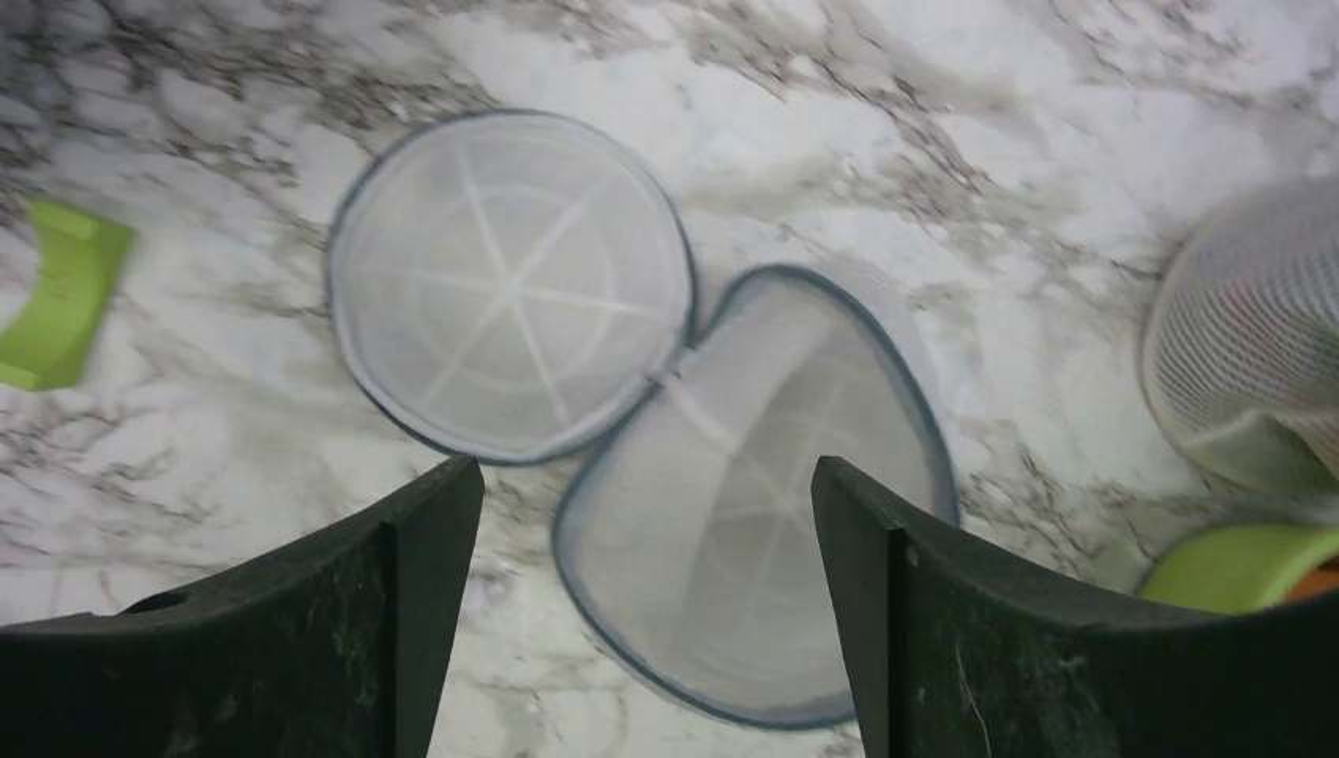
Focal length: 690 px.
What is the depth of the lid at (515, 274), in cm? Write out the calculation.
True size ≈ 16.5 cm
Edges: (368, 396), (644, 169)
Size in pixels = √((644 − 368)² + (396 − 169)²) = 357 px
Distance from the camera = focal length × true size ÷ size in pixels = 690 × 16.5 ÷ 357 = 31.9 cm
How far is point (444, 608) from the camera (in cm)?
12.5
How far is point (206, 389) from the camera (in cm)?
30.4
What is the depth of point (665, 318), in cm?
32.7
